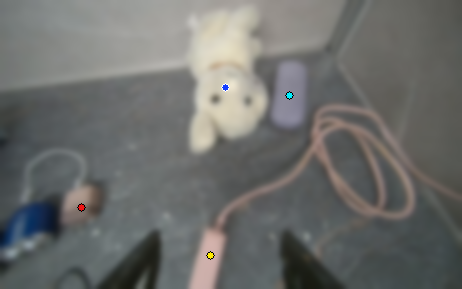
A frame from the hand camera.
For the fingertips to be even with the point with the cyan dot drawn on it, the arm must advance 253 mm.
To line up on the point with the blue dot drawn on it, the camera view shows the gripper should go up.
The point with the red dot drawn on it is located 266 mm from the end effector's fingertips.
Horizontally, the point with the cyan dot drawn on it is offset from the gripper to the right.
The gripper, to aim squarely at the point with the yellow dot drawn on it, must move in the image down.
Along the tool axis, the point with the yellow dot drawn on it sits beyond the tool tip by 55 mm.
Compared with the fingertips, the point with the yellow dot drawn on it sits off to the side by 16 mm left.
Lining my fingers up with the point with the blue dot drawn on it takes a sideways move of 2 mm right.
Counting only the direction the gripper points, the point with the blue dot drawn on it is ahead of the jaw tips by 198 mm.
